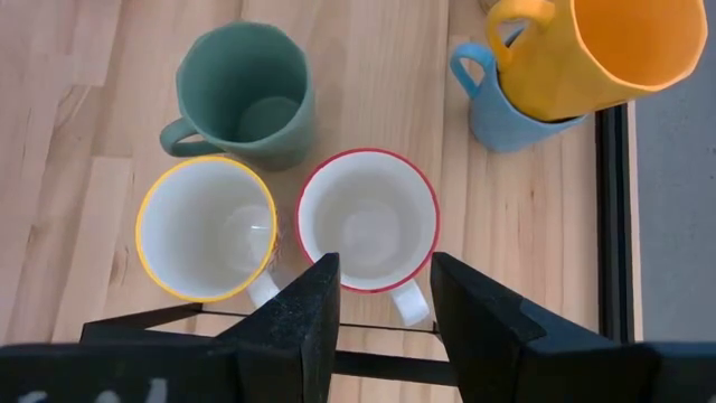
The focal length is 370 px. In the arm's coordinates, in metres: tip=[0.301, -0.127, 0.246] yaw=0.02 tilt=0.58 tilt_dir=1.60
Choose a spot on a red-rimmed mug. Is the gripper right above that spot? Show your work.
Red-rimmed mug: pixel (366, 219)
Spot straight below the gripper: (373, 273)
Gap right in the image: about -0.002 m
Gap up in the image: about 0.048 m
Image right, in the arm's axes = (cos(yaw), sin(yaw)) = (cos(0.02), sin(0.02)) = (1.000, 0.020)
Image up, in the arm's axes = (-sin(yaw), cos(yaw)) = (-0.020, 1.000)
Move = gap right * image right + gap up * image up = -0.002 * (1.000, 0.020) + 0.048 * (-0.020, 1.000) = (-0.003, 0.048) m
New position = tip + move = (0.301, -0.127) + (-0.003, 0.048) = (0.298, -0.079) m
Length of the move = sqrt((-0.003)^2 + 0.048^2) = 0.048 m
Lined up (within 0.02 m)? 0.048 >= 0.02, so no
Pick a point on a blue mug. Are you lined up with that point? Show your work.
Blue mug: pixel (498, 101)
Spot straight below the gripper: (373, 273)
Gap right in the image: about 0.102 m
Gap up in the image: about 0.136 m
Image right, in the arm's axes = (cos(yaw), sin(yaw)) = (cos(0.02), sin(0.02)) = (1.000, 0.020)
Image up, in the arm's axes = (-sin(yaw), cos(yaw)) = (-0.020, 1.000)
Move = gap right * image right + gap up * image up = 0.102 * (1.000, 0.020) + 0.136 * (-0.020, 1.000) = (0.099, 0.138) m
New position = tip + move = (0.301, -0.127) + (0.099, 0.138) = (0.400, 0.011) m
Length of the move = sqrt(0.099^2 + 0.138^2) = 0.170 m
Lined up (within 0.02 m)? 0.170 >= 0.02, so no
